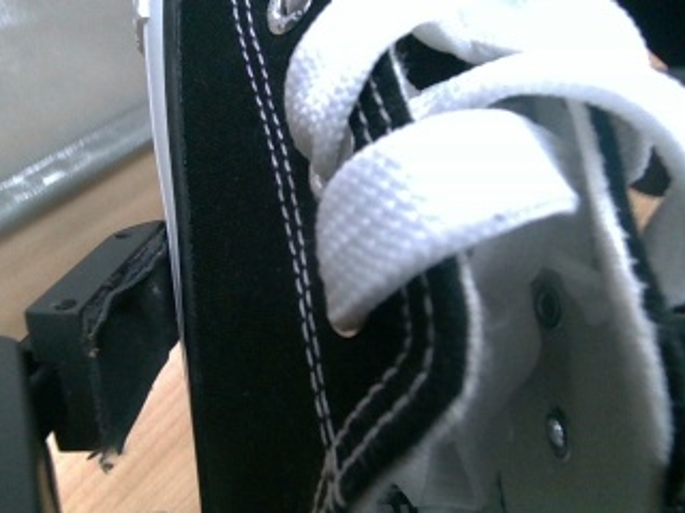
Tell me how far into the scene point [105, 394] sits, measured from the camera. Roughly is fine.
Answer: 0.07 m.
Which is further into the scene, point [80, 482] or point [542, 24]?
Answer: Point [80, 482].
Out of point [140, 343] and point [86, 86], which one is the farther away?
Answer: Point [86, 86].
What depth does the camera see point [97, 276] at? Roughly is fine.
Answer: 0.08 m.
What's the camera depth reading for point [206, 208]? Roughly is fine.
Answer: 0.09 m.
